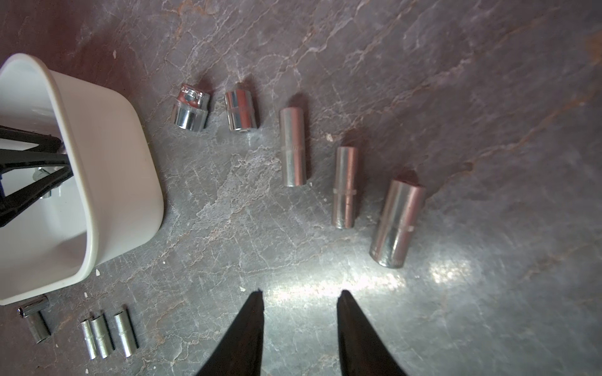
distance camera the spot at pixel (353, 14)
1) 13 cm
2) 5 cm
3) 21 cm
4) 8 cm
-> 1)
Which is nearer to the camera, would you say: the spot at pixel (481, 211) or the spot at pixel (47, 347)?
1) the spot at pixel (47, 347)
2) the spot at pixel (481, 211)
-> 2)
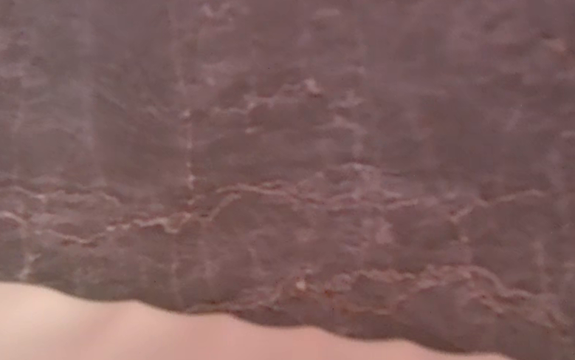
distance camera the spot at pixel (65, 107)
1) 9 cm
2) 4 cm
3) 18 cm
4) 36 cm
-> 1)
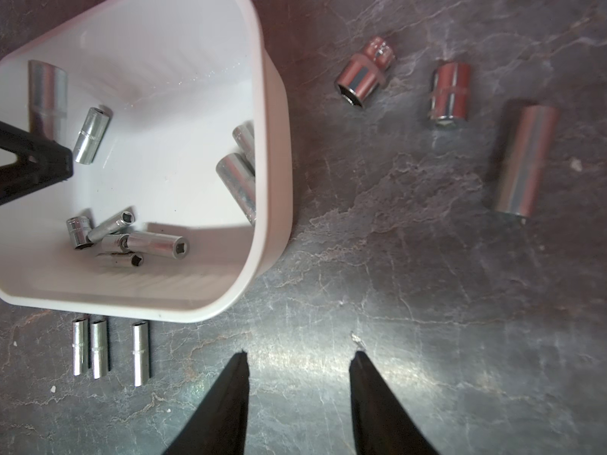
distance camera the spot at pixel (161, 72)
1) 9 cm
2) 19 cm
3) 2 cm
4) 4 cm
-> 2)
